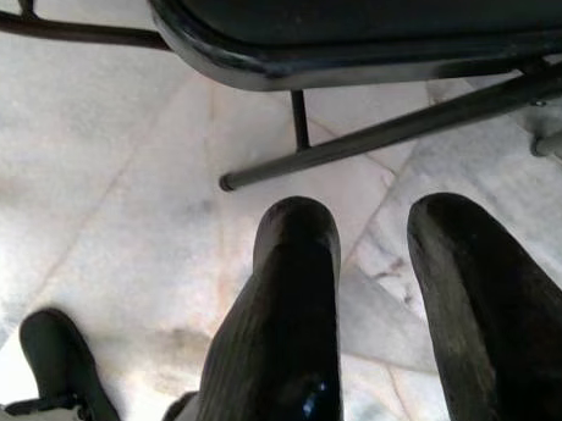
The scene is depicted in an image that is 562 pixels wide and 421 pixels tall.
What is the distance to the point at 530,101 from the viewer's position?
10.58 inches

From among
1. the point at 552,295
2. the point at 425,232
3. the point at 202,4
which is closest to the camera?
the point at 552,295

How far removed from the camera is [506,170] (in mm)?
656

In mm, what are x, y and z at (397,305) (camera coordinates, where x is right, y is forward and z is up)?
(156, 650, -126)

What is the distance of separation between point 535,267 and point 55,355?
2.011ft

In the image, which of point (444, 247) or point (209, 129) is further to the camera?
point (209, 129)

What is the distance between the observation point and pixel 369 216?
0.651m

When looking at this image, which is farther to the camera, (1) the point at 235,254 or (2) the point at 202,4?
(1) the point at 235,254

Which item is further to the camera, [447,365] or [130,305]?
[130,305]

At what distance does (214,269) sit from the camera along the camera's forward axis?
63.9 cm

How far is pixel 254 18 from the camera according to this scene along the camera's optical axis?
23.8 centimetres

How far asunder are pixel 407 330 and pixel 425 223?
0.594m

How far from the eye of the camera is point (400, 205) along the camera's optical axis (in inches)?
25.68

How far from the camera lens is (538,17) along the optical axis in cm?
25.2

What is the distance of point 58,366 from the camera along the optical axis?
0.578 metres

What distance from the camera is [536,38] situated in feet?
0.826

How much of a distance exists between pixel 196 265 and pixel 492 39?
18.72 inches

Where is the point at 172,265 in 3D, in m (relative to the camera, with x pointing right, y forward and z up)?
(-0.137, 0.638, -0.070)

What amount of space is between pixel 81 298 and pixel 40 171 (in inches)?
6.70

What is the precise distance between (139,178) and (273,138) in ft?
0.591

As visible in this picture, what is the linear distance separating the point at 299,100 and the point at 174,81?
0.236 metres

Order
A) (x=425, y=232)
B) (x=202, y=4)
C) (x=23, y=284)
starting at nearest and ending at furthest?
(x=425, y=232) → (x=202, y=4) → (x=23, y=284)

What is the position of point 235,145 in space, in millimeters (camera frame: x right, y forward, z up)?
(-59, 644, 86)
